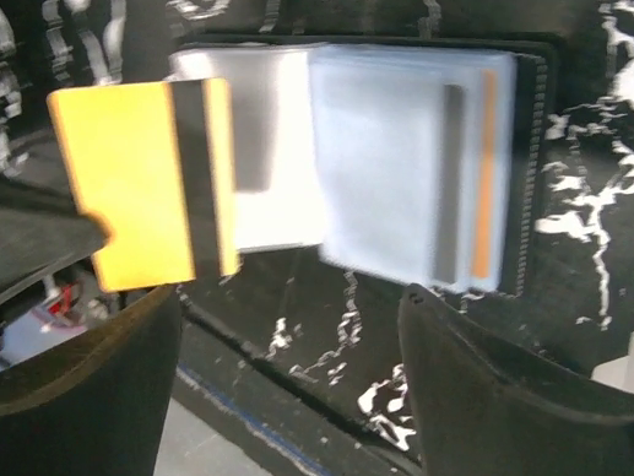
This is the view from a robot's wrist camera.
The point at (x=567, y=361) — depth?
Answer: 22.7 centimetres
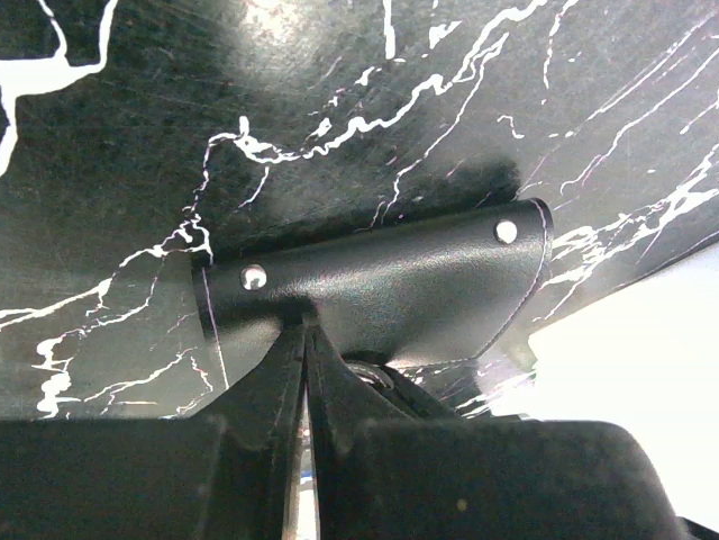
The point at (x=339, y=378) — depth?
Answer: 9.8 centimetres
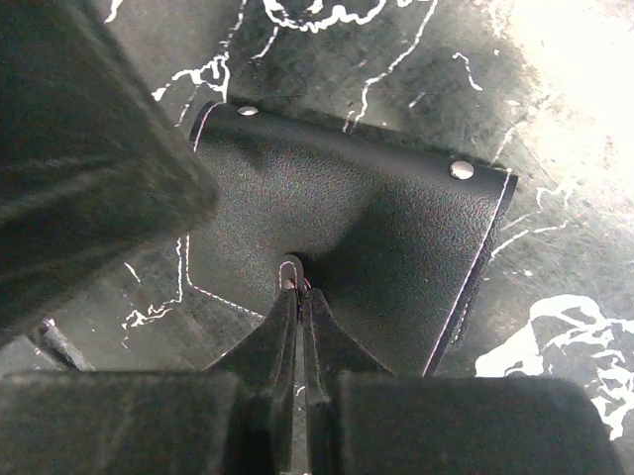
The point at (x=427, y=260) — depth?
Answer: 13.3 centimetres
